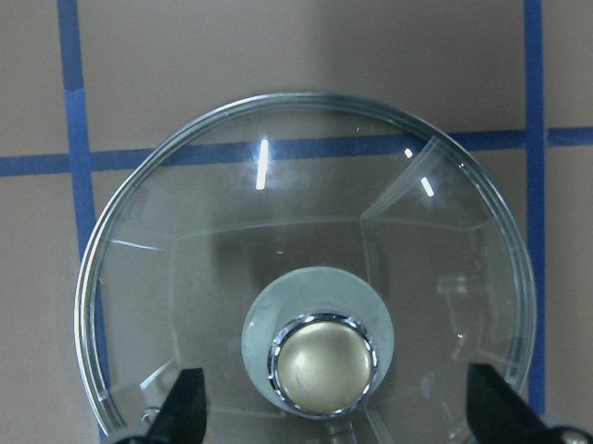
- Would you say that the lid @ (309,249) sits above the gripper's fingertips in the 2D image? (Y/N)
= Y
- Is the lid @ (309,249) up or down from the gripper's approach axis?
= up
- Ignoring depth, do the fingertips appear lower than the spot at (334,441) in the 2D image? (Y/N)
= N
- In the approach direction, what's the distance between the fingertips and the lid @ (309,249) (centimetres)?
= 6.8
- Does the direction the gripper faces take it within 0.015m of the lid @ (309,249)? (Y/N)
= N
